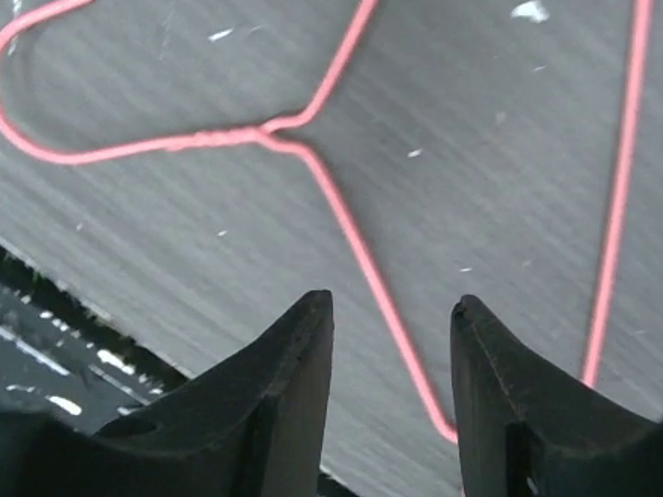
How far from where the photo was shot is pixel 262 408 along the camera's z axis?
85 millimetres

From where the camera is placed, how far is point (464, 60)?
0.732 feet

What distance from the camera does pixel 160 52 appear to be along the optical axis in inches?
9.14

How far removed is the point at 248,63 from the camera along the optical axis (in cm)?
23.1

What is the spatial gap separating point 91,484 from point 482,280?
0.718 ft

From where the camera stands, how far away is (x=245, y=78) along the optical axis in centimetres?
23.2

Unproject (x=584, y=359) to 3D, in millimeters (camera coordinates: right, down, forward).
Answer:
(102, 45, 256)

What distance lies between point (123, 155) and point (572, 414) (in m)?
0.205

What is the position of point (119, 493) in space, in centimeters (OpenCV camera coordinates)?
(-1.4, 1.7, 4.7)

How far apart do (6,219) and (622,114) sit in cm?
23.0

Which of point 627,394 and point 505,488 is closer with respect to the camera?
point 505,488

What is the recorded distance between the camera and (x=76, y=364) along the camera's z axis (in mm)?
275

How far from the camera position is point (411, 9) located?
0.219 m

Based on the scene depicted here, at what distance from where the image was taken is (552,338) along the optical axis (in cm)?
25.5

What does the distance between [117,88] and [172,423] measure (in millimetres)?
185

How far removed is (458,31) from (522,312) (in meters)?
0.109

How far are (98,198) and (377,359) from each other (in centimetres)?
12.3

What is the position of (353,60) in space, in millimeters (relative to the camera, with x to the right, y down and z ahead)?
(8, -65, 227)

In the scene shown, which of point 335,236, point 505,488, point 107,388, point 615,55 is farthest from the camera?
point 107,388

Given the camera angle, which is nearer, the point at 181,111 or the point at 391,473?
the point at 181,111

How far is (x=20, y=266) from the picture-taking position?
26.6cm

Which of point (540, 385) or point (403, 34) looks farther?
point (403, 34)

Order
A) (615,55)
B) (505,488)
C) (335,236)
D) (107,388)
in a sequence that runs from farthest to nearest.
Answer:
(107,388), (335,236), (615,55), (505,488)
